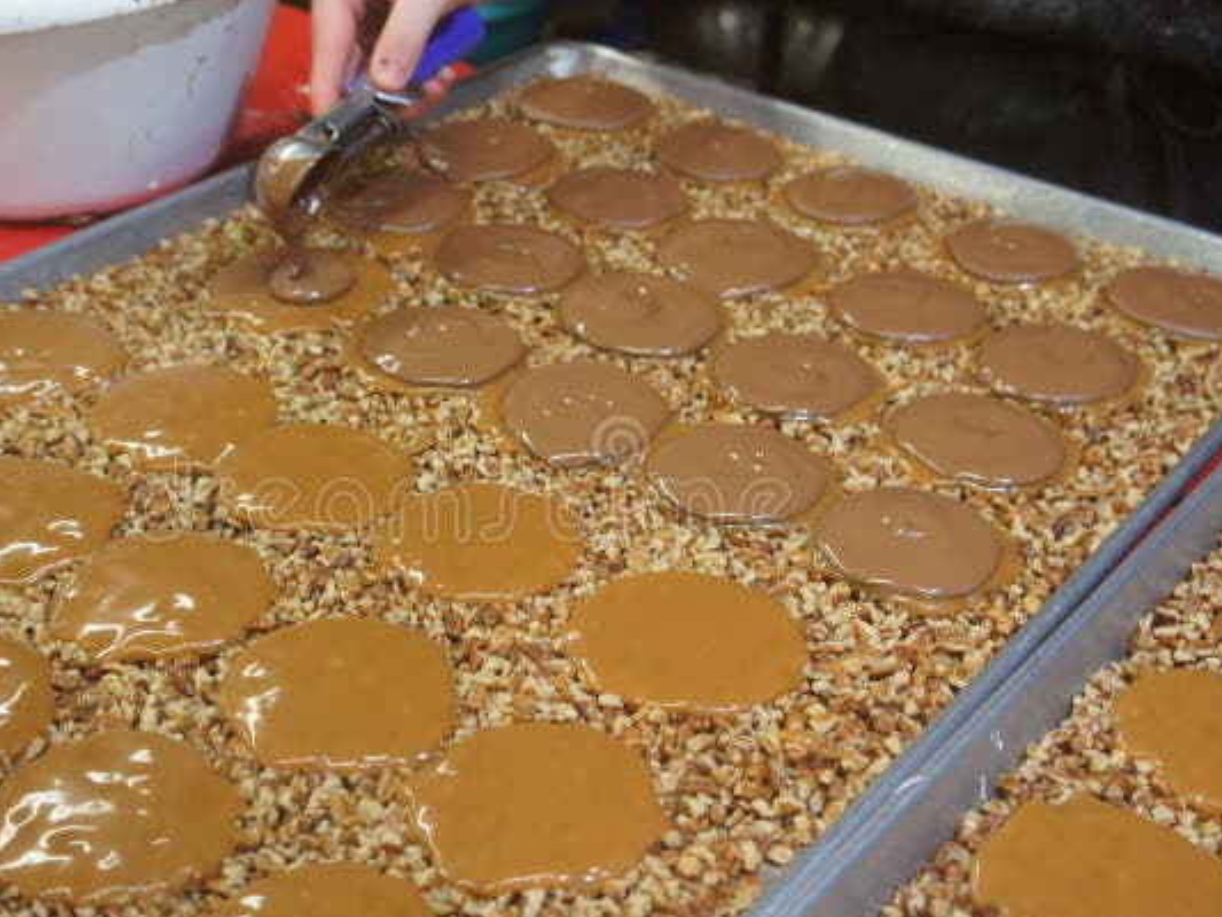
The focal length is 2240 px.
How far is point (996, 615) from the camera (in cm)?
72.3
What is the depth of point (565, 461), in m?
0.788
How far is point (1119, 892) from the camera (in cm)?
64.2
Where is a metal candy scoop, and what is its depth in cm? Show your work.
Position in the image: (349, 131)
Endpoints: (262, 209), (478, 14)
Span in the image = sqrt((478 - 262)**2 + (209 - 14)**2) = 291 px
Real span ~ 11.0 cm
Depth = focal length * real span / span in the image = 2240 * 11.0 / 291 = 84.7 cm
